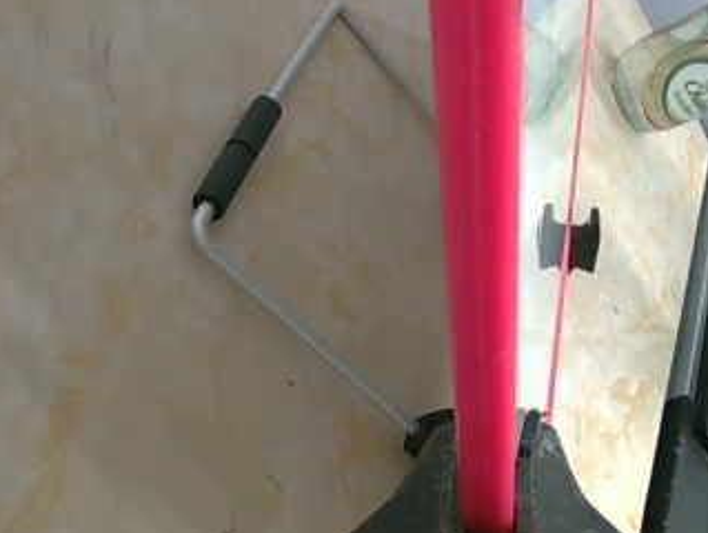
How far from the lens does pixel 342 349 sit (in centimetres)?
29.1

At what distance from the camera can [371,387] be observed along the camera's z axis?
293 mm

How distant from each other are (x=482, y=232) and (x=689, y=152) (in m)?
0.691

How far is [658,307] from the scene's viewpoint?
539mm

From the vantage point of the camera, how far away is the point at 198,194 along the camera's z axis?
26.1 centimetres

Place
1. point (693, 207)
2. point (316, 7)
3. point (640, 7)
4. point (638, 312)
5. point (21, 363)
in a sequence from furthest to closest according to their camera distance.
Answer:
point (640, 7), point (693, 207), point (638, 312), point (316, 7), point (21, 363)

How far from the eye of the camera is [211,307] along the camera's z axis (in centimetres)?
25.5

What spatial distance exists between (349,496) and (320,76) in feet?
0.509

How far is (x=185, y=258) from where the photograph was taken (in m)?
0.255

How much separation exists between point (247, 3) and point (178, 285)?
11.5 cm

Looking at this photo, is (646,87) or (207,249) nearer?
(207,249)

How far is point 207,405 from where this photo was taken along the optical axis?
242mm

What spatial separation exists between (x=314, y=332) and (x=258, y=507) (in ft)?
0.197

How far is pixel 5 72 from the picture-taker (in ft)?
0.761

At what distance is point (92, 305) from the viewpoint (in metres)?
0.227

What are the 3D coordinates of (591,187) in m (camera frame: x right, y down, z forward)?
(0.144, -0.048, 0.515)

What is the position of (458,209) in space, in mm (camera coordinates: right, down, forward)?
(8, -4, 68)

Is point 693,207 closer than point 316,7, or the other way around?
point 316,7

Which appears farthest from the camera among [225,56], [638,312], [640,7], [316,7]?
[640,7]

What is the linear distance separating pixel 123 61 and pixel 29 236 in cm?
6.6

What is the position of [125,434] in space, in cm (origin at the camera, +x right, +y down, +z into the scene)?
(-5.5, 4.2, 22.1)

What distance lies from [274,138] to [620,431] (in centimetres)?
25.6

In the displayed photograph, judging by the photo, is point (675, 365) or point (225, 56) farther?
point (675, 365)
